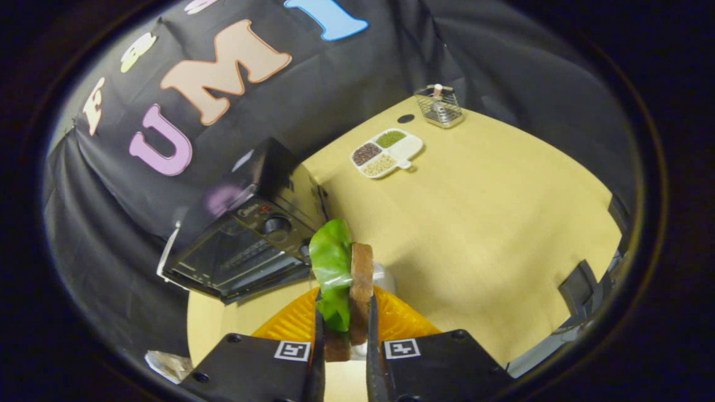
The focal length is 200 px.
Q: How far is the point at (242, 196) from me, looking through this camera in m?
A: 0.215 m.
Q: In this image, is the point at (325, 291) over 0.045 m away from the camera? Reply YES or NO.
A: YES.
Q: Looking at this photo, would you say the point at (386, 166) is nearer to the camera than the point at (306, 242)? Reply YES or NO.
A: NO.
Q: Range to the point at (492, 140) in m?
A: 0.337 m.
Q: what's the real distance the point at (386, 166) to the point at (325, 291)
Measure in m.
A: 0.360 m.
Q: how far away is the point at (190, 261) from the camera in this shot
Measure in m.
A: 0.307 m.
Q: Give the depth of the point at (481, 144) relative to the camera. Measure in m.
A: 0.346 m.
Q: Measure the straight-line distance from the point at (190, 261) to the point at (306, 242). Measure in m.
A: 0.293 m.
